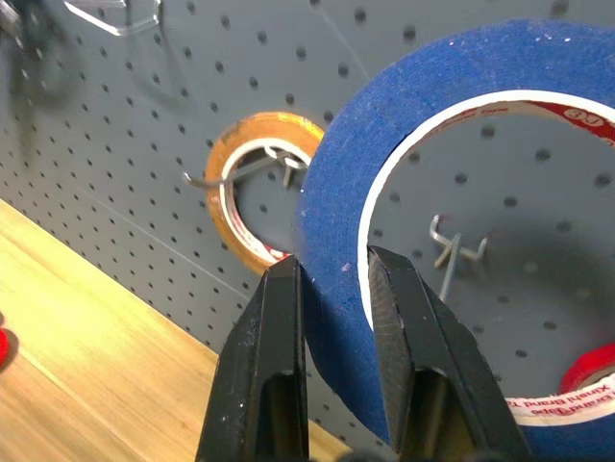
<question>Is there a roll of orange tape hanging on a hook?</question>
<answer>Yes, an orange roll is hanging on a metal hook.</answer>
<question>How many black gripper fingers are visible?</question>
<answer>Two</answer>
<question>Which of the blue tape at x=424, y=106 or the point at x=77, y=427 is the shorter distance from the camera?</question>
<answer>the blue tape at x=424, y=106</answer>
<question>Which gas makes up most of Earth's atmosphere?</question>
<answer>Nitrogen</answer>
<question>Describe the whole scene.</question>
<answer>A gripper holds a large roll of blue tape in front of a gray pegboard fitted with metal hooks. A smaller orange roll hangs on a hook behind it, and part of something red shows at the lower right. A light wooden surface is at the lower left.</answer>
